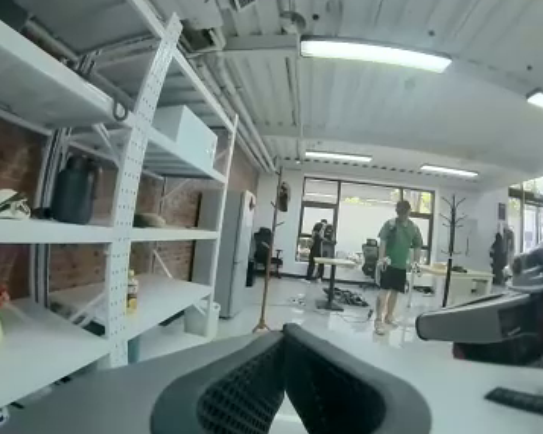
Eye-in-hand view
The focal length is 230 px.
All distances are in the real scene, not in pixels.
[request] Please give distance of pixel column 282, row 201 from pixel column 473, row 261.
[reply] 5.59 m
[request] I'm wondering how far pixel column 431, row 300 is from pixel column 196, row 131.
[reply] 5.35 m
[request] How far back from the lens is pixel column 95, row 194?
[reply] 0.67 m
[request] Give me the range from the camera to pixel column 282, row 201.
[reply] 2.21 m
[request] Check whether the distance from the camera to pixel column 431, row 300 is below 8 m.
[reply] Yes
